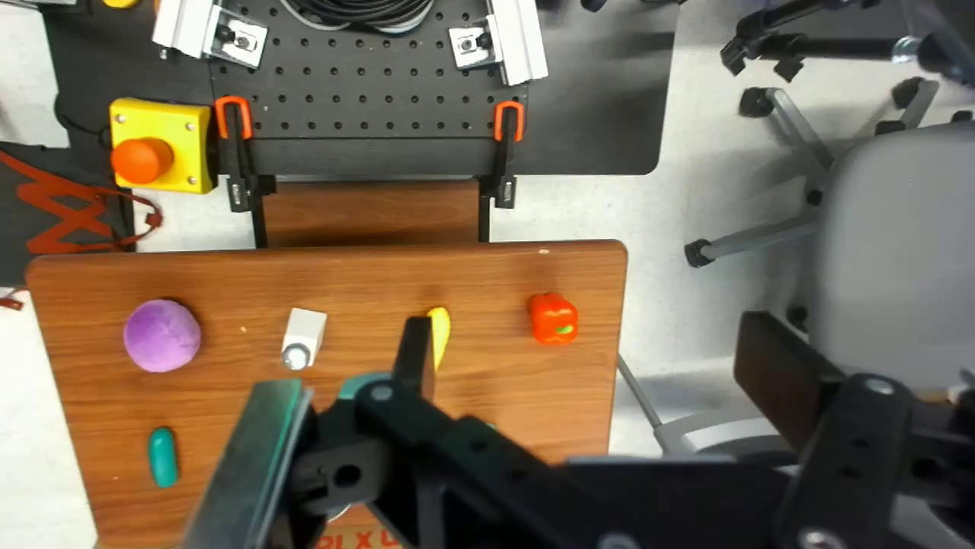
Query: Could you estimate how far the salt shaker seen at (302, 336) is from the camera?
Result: 51.8 cm
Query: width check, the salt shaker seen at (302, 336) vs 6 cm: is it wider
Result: No
